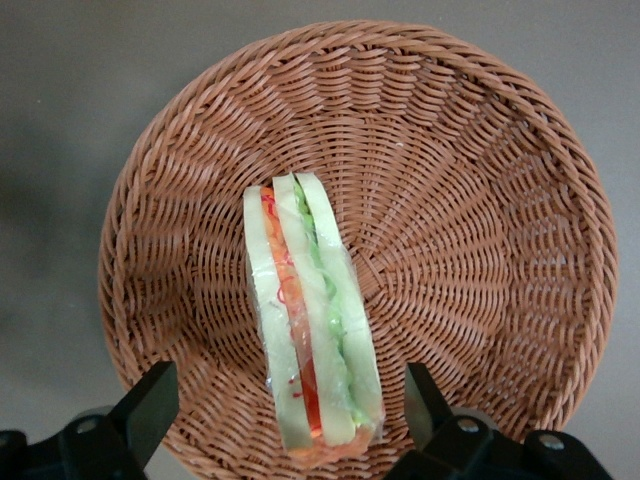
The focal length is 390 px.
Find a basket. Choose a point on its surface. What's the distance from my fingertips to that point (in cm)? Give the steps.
Where the fingertips would meet: pixel (293, 369), depth ~ 16.3 cm
Basket: pixel (480, 200), depth ~ 25.4 cm
Forward = object depth - fingertip depth = 25.4 - 16.3 = 9.1 cm
Right of the fingertips ~ 11.6 cm
Down from the fingertips ~ -8.2 cm
Distance = sqrt(forward**2 + right**2 + down**2) = sqrt(9.1**2 + 11.6**2 + (-8.2)**2) = 16.9 cm
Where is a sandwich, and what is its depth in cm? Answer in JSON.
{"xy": [311, 320], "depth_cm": 17.9}
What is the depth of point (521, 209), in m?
0.244
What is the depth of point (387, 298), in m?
0.259
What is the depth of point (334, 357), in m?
0.169
